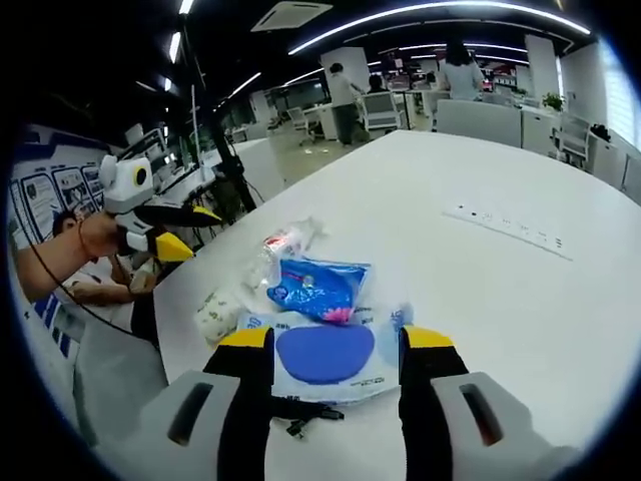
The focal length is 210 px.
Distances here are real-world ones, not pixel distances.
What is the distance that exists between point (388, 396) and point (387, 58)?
378.9 cm

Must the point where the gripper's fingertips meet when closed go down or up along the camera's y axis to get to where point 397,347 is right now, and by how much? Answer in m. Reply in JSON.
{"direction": "down", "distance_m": 0.063}

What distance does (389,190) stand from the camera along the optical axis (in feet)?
1.57

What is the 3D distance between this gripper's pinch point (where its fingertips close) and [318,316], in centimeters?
12.8

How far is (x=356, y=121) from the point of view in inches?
128.33

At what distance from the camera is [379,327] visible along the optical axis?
0.735 feet

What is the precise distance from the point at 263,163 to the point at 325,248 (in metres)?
1.74

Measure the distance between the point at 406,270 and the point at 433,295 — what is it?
5.9 centimetres

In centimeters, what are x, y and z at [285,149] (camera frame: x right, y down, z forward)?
(-95.1, -179.7, 414.3)

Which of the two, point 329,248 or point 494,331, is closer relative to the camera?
point 494,331

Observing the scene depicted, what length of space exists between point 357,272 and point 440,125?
967 millimetres

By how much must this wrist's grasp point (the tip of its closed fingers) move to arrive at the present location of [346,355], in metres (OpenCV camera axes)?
(0.004, 0.071, 0.068)

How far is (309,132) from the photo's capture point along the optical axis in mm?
4206

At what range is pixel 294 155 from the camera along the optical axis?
3804 mm

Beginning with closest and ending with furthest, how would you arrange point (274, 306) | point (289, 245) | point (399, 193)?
1. point (274, 306)
2. point (289, 245)
3. point (399, 193)

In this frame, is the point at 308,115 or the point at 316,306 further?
the point at 308,115

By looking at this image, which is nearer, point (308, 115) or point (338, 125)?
point (338, 125)

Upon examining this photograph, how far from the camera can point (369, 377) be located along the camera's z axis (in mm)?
170

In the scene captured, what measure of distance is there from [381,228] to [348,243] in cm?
6.7

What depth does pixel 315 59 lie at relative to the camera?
3.92 m

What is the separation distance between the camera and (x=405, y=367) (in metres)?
0.07

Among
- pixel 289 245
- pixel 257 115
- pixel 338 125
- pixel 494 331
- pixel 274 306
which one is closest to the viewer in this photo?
pixel 494 331

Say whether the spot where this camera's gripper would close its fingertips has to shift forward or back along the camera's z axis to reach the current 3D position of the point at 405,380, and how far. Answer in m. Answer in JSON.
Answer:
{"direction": "back", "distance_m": 0.060}

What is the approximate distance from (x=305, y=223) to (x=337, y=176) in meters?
0.30

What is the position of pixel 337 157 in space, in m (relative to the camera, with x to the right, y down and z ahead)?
(0.093, -1.182, 3.095)

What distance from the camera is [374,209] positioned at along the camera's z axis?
0.43 m

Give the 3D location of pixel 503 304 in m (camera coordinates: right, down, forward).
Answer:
(0.225, 0.090, 0.196)
